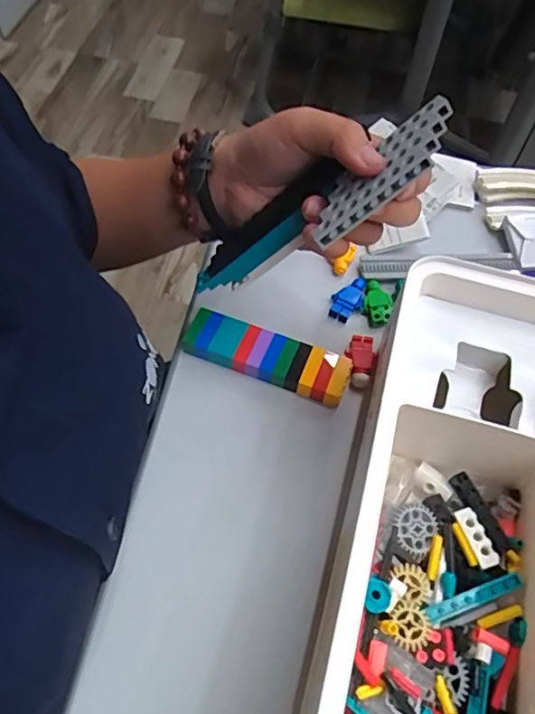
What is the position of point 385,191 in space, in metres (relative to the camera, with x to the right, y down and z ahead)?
(0.055, -0.077, 0.254)

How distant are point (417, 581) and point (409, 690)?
0.049 m

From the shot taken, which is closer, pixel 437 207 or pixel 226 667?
pixel 226 667

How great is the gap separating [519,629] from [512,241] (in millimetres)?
301

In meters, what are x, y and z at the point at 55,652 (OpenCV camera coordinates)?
(-0.085, 0.118, 0.218)

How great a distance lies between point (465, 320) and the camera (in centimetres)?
34.9

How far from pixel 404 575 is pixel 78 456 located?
170mm

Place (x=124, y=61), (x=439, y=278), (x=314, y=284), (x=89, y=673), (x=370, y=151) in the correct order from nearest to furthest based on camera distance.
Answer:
(x=370, y=151), (x=89, y=673), (x=439, y=278), (x=314, y=284), (x=124, y=61)

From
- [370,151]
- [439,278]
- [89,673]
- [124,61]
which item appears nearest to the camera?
[370,151]

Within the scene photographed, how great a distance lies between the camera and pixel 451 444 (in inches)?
12.06

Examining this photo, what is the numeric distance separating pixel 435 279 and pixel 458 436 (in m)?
0.101

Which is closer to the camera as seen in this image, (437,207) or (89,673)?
(89,673)

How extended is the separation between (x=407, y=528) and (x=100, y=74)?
1869mm

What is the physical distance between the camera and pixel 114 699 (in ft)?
0.924

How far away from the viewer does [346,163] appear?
26.2 centimetres

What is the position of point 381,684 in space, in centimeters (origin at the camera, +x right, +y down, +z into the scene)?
(5.1, 14.8, 24.5)

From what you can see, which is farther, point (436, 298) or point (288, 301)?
point (288, 301)

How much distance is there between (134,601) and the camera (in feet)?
0.999

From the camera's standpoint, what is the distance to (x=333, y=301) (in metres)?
0.415

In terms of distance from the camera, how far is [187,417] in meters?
0.359

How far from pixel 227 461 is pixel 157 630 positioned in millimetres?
103

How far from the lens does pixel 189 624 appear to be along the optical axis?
0.996 feet

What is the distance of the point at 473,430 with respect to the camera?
28.9cm
